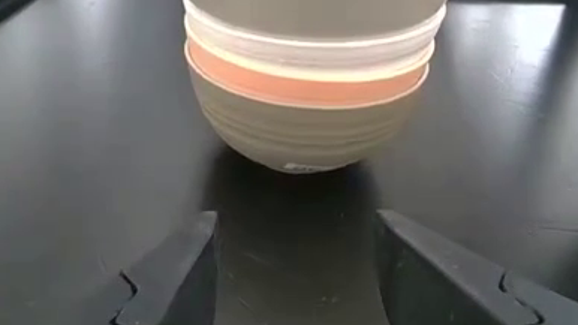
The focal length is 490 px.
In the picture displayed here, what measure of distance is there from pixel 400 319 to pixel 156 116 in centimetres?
31.5

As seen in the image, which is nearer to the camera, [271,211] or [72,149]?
[271,211]

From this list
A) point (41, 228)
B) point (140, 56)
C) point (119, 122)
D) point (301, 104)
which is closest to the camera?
point (301, 104)

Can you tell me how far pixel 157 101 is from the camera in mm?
395

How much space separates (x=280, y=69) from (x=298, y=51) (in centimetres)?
1.4

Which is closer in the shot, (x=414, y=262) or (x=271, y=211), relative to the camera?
(x=414, y=262)

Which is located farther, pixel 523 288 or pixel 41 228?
pixel 41 228

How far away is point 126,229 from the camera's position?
0.28m

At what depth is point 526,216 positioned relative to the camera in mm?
312

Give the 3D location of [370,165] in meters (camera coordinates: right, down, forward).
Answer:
(0.056, 0.002, 0.343)

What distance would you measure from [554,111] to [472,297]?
0.41 metres

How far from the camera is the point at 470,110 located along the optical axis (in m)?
0.42

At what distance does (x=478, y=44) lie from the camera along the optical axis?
538mm

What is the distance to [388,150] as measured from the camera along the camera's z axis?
35.8cm

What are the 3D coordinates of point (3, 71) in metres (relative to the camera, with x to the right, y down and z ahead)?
(-0.259, -0.083, 0.418)

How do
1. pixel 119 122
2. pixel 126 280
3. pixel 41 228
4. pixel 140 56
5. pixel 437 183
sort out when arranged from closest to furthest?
pixel 126 280 → pixel 41 228 → pixel 437 183 → pixel 119 122 → pixel 140 56

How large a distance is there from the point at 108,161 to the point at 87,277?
10.2 centimetres

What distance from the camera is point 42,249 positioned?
25.7cm

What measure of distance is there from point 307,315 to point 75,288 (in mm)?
118

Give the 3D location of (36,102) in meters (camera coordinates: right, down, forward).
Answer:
(-0.206, -0.049, 0.380)

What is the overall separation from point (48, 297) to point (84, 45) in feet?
1.03

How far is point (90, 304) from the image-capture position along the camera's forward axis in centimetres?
6.3

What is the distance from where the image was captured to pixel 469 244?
0.945 feet
